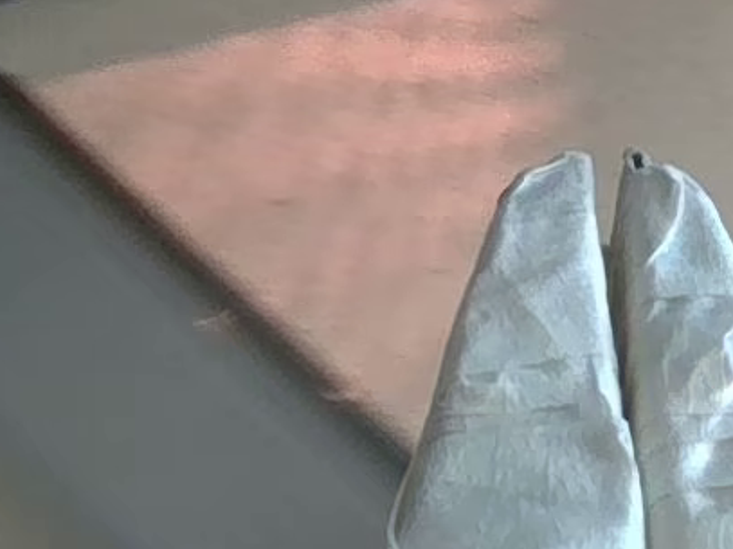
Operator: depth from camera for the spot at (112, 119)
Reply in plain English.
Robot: 0.479 m.
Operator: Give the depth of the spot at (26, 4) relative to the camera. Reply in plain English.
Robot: It's about 0.497 m away.
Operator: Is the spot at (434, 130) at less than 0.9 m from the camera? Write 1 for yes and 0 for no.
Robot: 1
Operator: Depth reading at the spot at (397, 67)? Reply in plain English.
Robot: Approximately 0.462 m.
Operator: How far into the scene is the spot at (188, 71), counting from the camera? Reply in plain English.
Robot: It's 0.478 m away.
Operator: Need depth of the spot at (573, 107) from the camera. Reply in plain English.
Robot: Its depth is about 0.444 m.
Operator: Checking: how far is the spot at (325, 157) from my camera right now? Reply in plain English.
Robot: Roughly 0.459 m from the viewpoint.
